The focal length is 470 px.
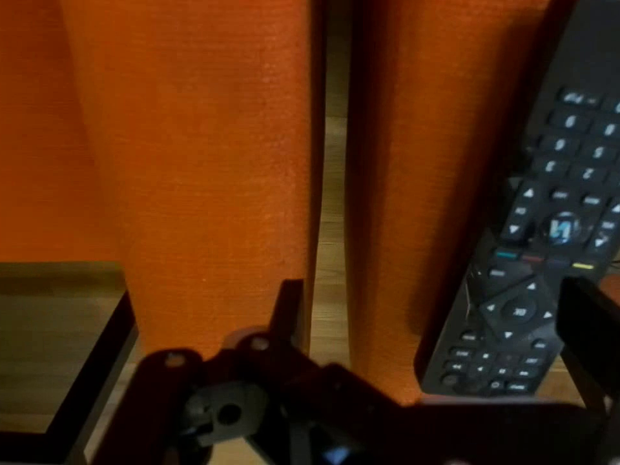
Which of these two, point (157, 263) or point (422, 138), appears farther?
point (157, 263)

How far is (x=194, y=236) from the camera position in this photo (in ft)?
0.641

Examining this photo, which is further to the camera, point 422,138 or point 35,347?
point 35,347

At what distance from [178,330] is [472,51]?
17.2 centimetres

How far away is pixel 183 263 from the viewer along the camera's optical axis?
20.3 centimetres

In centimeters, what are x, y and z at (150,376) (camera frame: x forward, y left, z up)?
(10.5, 3.4, -3.1)

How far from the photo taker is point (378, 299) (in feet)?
0.743

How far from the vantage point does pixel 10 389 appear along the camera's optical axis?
133.8 cm

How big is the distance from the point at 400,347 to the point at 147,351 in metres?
0.127

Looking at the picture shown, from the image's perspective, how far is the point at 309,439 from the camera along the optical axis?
3.86 inches

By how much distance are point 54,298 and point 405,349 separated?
1115 mm

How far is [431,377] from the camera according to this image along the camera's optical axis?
198mm

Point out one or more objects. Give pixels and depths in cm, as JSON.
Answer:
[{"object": "armrest", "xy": [416, 161], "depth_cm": 18.1}, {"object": "remote controller", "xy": [568, 206], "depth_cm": 15.6}]

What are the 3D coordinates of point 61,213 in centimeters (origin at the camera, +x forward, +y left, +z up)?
(41.6, 20.9, 1.6)

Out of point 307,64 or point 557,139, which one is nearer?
point 557,139

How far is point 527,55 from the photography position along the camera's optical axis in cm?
15.0

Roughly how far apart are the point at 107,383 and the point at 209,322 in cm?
61.2

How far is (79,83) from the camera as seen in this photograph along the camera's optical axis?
0.174m
